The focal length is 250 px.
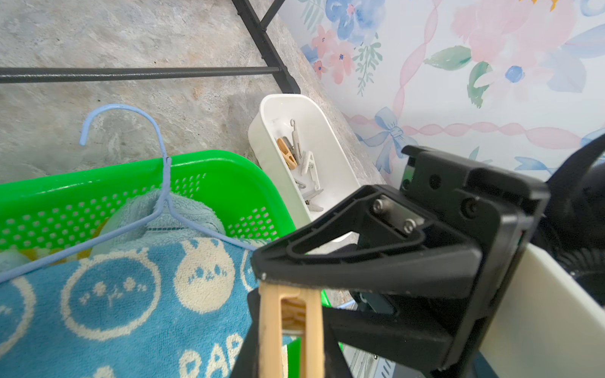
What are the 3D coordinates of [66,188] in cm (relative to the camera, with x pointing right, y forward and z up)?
(-15.9, 16.8, 0.0)

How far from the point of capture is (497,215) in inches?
3.52

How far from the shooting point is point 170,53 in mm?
389

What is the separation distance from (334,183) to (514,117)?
0.416 meters

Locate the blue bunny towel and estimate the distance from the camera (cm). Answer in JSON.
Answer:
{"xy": [97, 310], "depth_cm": 14.6}

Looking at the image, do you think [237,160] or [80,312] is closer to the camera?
[80,312]

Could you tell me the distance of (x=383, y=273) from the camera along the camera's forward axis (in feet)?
0.293

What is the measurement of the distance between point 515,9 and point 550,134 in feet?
0.805

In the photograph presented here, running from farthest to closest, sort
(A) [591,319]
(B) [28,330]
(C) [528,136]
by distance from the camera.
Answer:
(C) [528,136] > (B) [28,330] > (A) [591,319]

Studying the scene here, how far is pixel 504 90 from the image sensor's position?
0.542 metres

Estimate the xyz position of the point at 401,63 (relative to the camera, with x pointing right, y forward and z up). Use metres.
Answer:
(0.240, 0.620, 0.287)

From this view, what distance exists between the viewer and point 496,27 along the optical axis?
51.0 centimetres

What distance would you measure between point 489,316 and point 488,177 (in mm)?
55

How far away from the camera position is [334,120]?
0.650 meters

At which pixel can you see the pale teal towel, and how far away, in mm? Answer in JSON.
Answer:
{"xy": [175, 211], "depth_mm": 204}

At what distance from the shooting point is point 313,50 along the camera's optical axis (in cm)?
71.7

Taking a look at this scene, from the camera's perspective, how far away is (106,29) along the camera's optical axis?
333mm

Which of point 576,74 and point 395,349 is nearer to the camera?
point 395,349

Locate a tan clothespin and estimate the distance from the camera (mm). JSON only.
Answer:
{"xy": [267, 347], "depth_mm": 69}

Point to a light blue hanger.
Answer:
(167, 176)

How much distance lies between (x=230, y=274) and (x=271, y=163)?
8.27 inches
